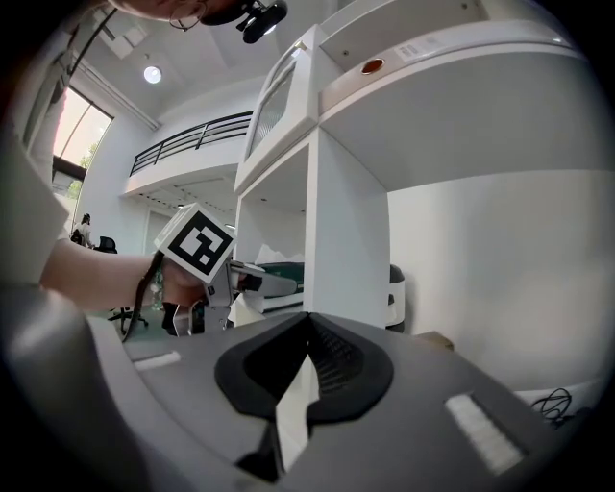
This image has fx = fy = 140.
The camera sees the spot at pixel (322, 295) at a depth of 13.5 cm.
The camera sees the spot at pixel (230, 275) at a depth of 16.4 cm.
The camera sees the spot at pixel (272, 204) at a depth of 37.4 cm.
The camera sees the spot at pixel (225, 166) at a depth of 192.8 cm.
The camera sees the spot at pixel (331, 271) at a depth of 14.5 cm.
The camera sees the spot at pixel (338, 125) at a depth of 13.9 cm.
